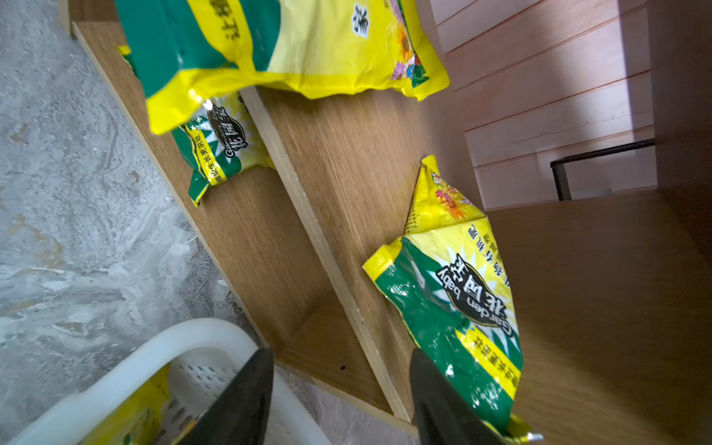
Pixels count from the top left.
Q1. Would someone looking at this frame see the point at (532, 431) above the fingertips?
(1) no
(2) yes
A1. 1

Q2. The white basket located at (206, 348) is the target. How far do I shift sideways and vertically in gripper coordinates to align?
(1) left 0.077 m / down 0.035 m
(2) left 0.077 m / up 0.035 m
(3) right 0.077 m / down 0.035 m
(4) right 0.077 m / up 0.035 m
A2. 1

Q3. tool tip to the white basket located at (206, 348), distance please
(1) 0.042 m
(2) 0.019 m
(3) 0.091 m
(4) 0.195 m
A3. 3

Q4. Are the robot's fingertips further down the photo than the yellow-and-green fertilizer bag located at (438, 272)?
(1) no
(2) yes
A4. 2

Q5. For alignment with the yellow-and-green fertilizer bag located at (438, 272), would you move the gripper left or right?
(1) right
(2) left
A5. 1

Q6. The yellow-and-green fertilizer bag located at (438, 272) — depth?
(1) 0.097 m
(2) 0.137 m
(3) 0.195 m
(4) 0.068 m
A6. 2

